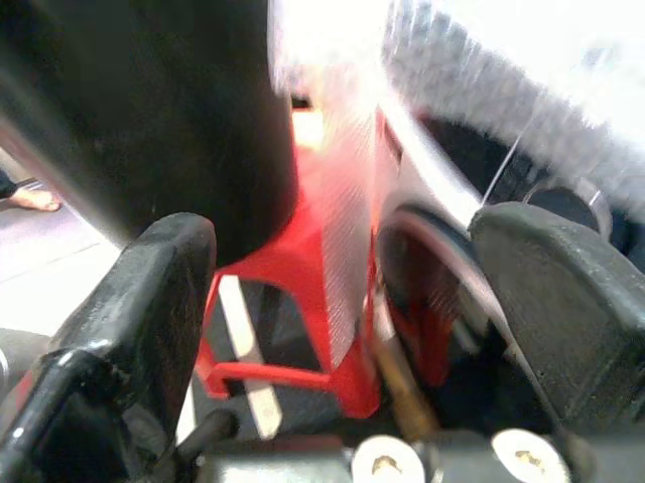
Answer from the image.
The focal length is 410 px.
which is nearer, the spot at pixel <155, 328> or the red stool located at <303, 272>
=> the spot at pixel <155, 328>
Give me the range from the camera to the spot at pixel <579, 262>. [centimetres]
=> 6.6 centimetres
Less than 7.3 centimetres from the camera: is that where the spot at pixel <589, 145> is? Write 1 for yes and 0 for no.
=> 0
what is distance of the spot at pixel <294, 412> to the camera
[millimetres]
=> 822 millimetres
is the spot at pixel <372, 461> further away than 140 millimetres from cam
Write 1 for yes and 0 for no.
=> 0
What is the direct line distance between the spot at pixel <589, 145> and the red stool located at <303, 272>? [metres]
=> 0.363 metres
